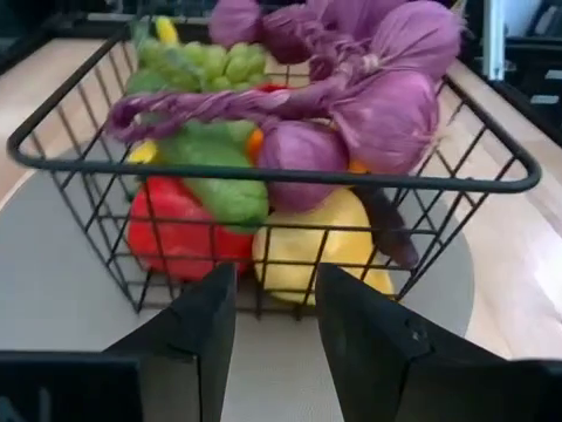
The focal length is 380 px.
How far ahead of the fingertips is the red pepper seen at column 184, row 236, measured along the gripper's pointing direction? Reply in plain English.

Approximately 11.2 cm.

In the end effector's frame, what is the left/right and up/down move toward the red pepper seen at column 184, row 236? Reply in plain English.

Move 4.6 cm left and 3.4 cm down.

